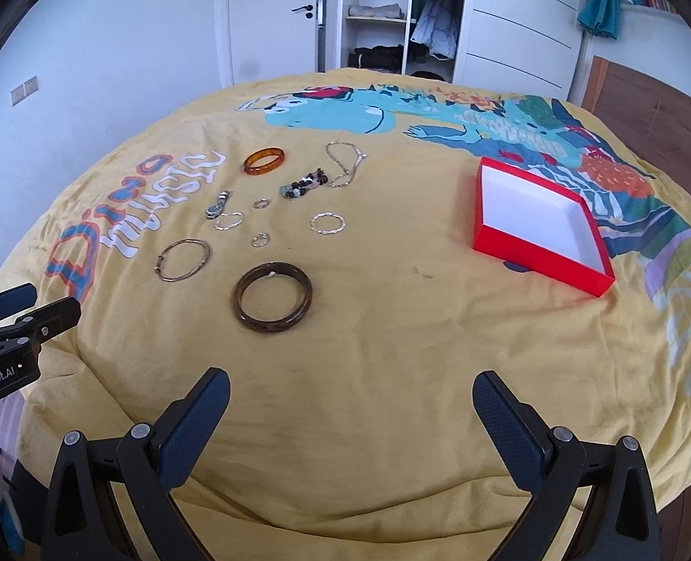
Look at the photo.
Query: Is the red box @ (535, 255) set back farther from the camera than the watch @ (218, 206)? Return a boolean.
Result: False
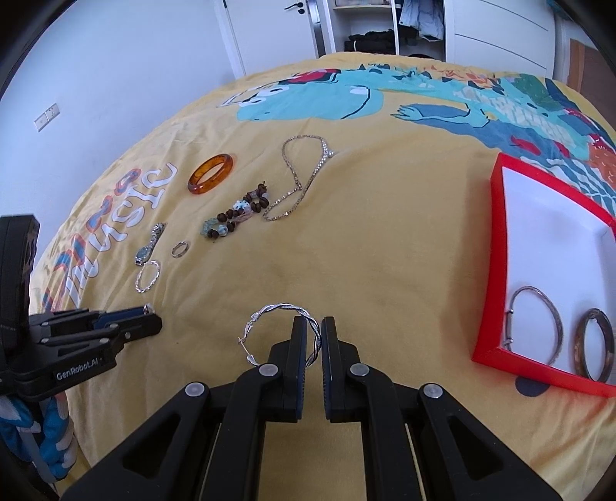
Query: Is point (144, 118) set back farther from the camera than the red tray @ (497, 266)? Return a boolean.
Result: True
